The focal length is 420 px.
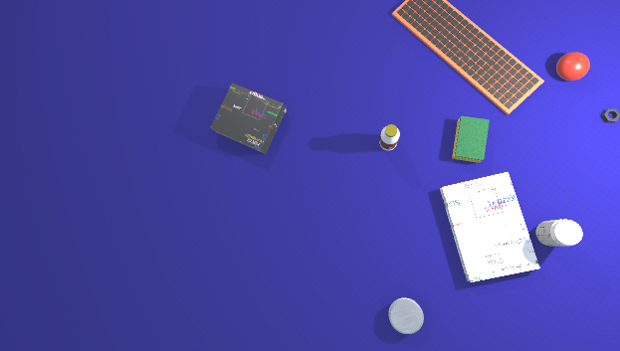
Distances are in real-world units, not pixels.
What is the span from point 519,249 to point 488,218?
0.103m

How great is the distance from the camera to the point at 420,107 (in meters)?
1.188

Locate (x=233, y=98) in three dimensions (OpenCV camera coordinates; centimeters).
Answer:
(-22.2, -22.2, 119.8)

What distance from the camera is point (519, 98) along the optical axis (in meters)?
1.144

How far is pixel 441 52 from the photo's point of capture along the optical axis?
1.191 meters

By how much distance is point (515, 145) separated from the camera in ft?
3.744

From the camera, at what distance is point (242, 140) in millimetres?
1175

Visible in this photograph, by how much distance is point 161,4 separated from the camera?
134.8 centimetres

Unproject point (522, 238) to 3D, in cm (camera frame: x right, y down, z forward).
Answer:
(52.7, 15.5, 107.3)

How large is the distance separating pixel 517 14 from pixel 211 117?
92.6 centimetres

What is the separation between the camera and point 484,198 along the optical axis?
1099 millimetres

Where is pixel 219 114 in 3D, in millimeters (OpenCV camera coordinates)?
(-262, -176, 1196)

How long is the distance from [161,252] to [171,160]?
0.274m

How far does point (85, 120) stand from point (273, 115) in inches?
25.13

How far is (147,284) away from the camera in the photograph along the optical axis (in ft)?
3.968

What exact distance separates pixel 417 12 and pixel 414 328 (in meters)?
0.866

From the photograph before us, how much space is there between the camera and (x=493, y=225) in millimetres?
1086
